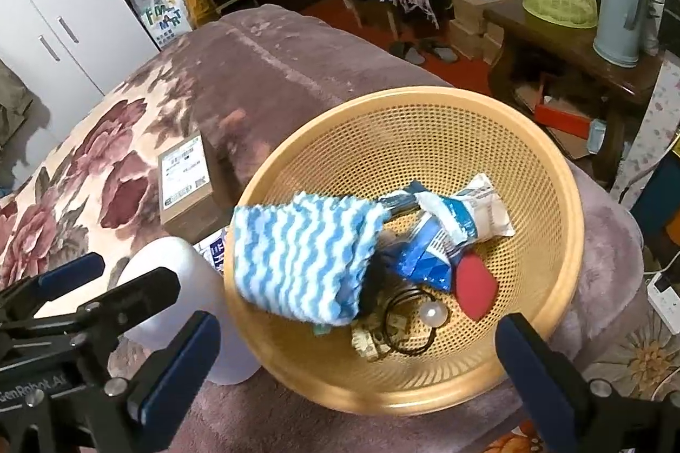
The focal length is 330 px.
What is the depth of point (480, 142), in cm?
28.3
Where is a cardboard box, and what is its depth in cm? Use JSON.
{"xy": [185, 185], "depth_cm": 40.1}
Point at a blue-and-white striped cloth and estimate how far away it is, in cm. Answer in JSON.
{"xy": [303, 256], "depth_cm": 21.9}
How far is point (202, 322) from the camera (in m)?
0.099
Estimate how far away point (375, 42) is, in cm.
157.2
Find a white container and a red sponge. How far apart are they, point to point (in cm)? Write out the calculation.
White container: at (198, 290), depth ≈ 23.8 cm
Red sponge: at (475, 287), depth ≈ 25.2 cm
Gap in the image plane ≈ 21.9 cm
Depth gap = 25.2 - 23.8 = 1.4 cm
Distance = √(gap in the image plane² + depth gap²) = √(21.9² + 1.4²) = 21.9 cm
